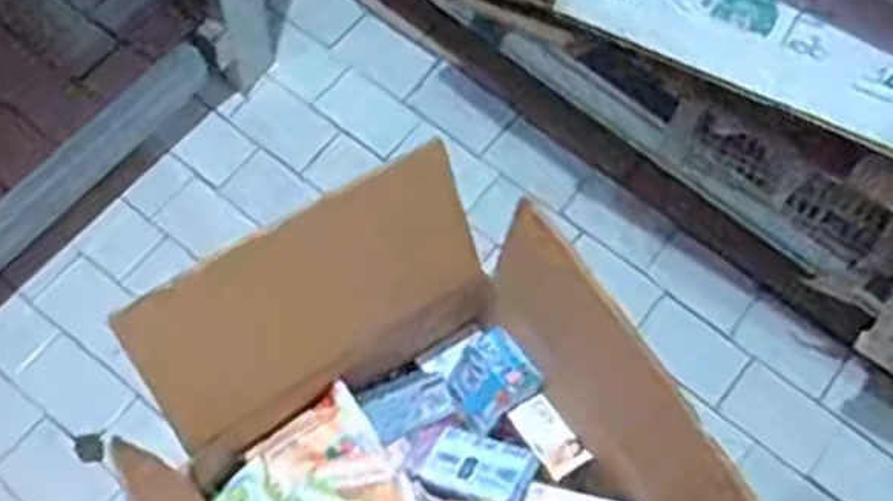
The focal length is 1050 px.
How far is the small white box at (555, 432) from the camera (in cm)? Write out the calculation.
Opposite edges: (521, 403), (575, 472)
True size ~ 6.7 cm
Size in pixels = sqrt((575 - 521)**2 + (472 - 403)**2) = 88 px
Depth = focal length * true size / size in pixels = 1050 * 6.7 / 88 = 79.9 cm
